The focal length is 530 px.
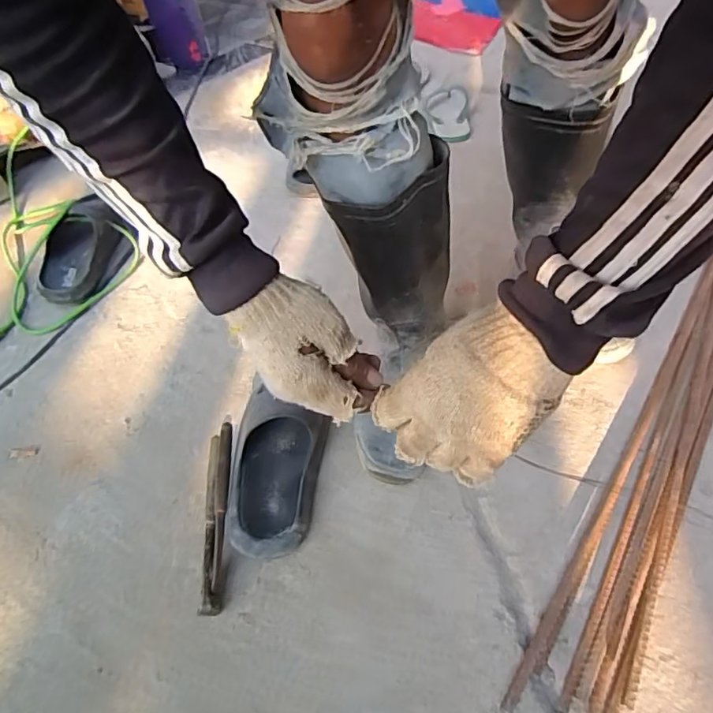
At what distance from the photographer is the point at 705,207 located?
0.229 meters

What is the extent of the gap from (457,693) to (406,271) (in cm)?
42.5

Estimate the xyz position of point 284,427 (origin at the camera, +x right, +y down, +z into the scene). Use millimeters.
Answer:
(-97, 95, 716)

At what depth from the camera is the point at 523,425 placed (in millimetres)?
337

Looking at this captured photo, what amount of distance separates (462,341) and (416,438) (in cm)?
7.6

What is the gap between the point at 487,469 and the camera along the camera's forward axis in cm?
36.3

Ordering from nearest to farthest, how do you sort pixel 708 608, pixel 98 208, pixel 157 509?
pixel 708 608 → pixel 157 509 → pixel 98 208

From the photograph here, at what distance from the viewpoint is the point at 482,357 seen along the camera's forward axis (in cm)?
32.6

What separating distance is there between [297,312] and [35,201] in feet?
3.410

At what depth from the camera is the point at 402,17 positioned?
0.425m

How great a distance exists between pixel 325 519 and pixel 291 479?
67 millimetres

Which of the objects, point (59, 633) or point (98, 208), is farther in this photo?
point (98, 208)

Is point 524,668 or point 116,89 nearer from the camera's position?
point 116,89

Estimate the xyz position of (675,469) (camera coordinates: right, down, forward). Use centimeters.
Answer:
(38.5, 13.7, 64.4)

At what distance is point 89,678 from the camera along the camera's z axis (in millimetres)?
555

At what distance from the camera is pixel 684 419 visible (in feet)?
2.282

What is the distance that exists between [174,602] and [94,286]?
640mm

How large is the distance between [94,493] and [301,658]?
0.354 metres

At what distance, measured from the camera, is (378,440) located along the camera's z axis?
26.86 inches

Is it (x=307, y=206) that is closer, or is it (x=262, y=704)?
(x=262, y=704)

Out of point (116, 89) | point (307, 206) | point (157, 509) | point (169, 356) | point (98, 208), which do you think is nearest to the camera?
point (116, 89)

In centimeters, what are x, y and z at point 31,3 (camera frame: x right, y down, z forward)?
(-16.9, -18.4, 27.8)

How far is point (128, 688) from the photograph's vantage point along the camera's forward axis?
0.545 metres
